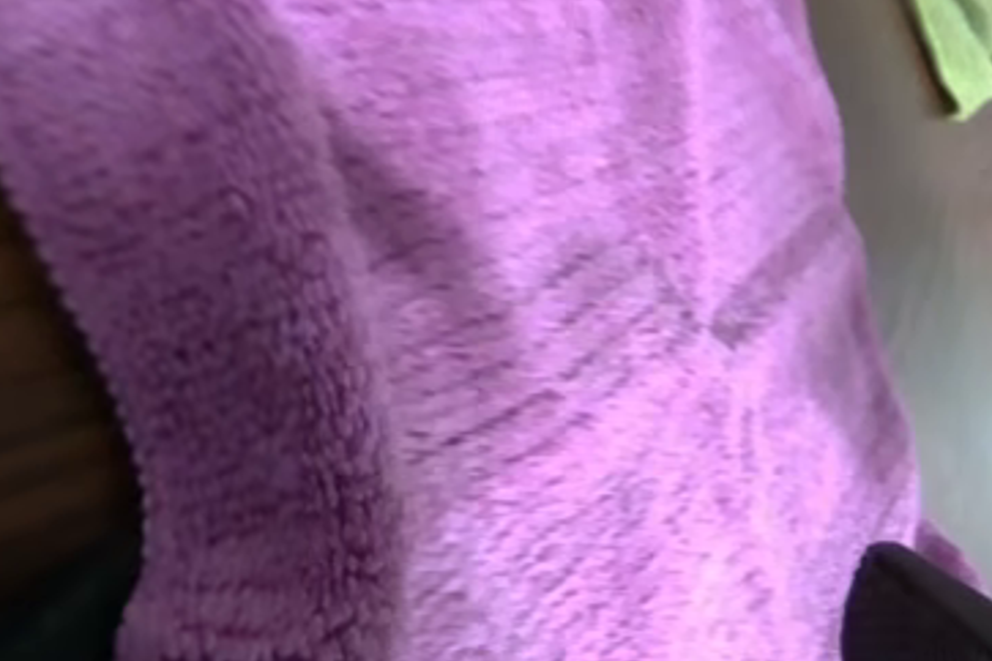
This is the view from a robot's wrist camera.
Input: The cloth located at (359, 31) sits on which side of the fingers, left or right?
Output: left
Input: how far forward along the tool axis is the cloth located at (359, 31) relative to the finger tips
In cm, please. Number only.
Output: 7.1
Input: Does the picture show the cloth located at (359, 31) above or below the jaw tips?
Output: above
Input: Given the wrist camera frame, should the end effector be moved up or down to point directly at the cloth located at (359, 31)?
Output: up
